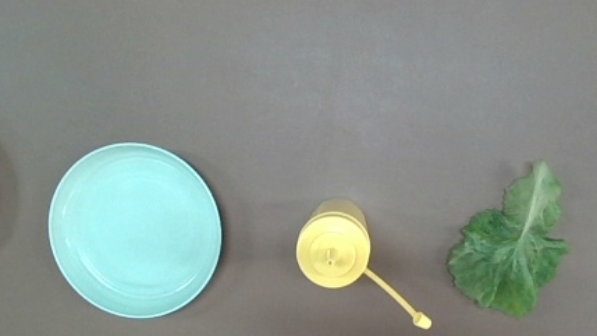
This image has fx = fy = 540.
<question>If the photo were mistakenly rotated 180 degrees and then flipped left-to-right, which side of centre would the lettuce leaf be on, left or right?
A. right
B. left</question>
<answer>A. right</answer>
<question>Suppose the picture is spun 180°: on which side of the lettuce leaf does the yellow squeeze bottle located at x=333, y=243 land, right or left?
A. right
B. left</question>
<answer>A. right</answer>
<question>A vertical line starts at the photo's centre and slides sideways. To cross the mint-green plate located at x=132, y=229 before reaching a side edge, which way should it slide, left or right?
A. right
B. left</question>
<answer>B. left</answer>
